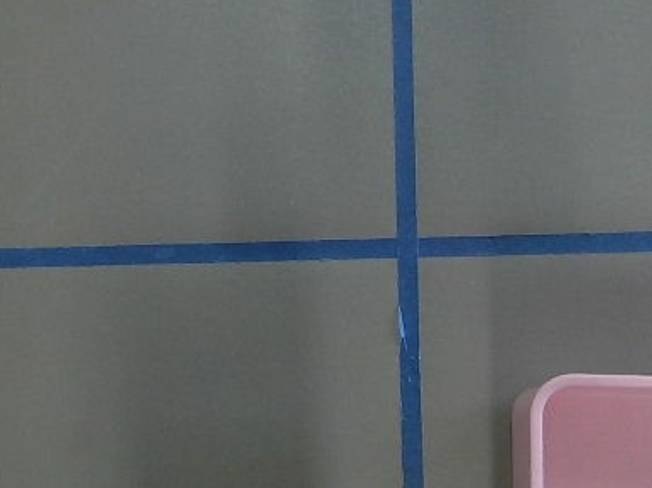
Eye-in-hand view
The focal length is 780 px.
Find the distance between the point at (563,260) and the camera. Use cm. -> 38.0 cm
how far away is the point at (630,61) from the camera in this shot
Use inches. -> 15.4 in
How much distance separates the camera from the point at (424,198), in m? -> 0.390 m
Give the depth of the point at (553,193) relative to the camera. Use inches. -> 15.2 in
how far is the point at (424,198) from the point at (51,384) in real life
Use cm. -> 20.8 cm
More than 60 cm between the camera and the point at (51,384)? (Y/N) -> N
